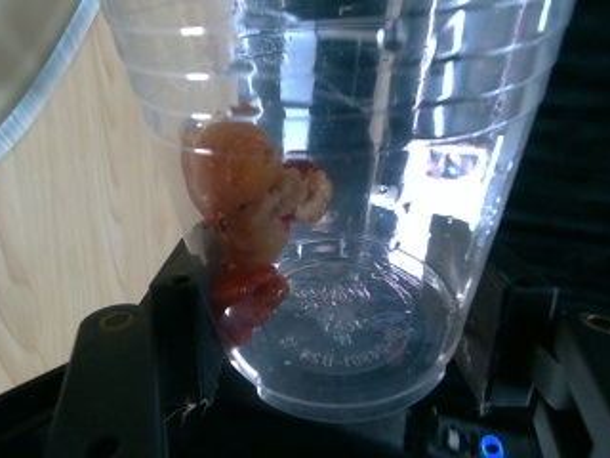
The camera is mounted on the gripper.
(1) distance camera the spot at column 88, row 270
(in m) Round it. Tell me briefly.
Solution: The range from the camera to the spot at column 88, row 270 is 0.32 meters.
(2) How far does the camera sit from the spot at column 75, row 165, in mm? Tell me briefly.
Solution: The depth of the spot at column 75, row 165 is 289 millimeters.
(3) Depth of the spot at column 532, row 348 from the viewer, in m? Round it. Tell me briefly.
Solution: The spot at column 532, row 348 sits 0.07 meters from the camera.
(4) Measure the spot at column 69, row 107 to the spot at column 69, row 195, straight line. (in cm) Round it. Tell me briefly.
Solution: The spot at column 69, row 107 and the spot at column 69, row 195 are 6 centimeters apart.
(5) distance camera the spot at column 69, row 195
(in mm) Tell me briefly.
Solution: The spot at column 69, row 195 has a depth from the camera of 290 millimeters.
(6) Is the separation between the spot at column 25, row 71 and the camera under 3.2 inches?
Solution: no
